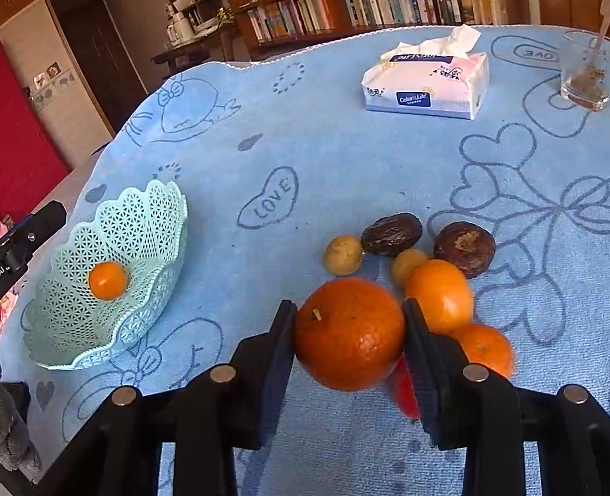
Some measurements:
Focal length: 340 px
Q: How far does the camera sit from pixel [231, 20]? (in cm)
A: Close to 179.1 cm.
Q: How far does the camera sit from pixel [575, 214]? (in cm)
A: Close to 19.1 cm.
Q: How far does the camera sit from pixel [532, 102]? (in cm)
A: Close to 27.5 cm.
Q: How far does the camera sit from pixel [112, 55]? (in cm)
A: Close to 429.4 cm.
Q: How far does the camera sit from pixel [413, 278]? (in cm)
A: Close to 18.4 cm.
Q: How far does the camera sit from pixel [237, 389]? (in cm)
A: Close to 7.7 cm.
